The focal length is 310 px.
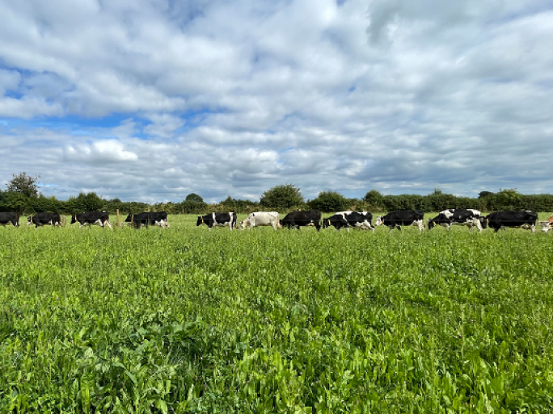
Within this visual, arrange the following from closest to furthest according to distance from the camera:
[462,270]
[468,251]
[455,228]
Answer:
1. [462,270]
2. [468,251]
3. [455,228]

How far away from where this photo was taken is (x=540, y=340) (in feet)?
11.6

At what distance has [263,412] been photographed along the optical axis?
91.5 inches

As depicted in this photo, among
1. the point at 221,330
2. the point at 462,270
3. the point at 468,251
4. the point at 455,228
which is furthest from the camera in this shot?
the point at 455,228

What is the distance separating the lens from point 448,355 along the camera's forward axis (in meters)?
3.33

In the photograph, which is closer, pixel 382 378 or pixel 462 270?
pixel 382 378

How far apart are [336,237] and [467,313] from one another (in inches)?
301

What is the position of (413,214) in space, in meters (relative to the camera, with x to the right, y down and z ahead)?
(11.03, 0.62, 24.48)

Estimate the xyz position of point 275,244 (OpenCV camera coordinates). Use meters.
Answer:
(-0.04, 1.33, 10.80)

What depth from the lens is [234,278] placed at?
20.9 feet

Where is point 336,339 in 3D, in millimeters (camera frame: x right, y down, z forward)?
(707, 1562, 3580)

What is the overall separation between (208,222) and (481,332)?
2589cm

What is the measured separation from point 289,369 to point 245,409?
0.55m

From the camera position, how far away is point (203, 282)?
612 centimetres

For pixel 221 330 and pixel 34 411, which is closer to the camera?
pixel 34 411

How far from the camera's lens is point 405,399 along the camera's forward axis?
2.48 m

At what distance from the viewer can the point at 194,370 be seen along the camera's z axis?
296 centimetres

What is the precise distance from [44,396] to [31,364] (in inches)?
29.2

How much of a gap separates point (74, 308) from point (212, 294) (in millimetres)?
2029

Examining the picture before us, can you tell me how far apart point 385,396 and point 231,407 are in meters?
1.27

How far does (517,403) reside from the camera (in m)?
2.54

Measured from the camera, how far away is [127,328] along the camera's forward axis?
3752 mm

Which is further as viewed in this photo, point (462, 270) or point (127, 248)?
point (127, 248)
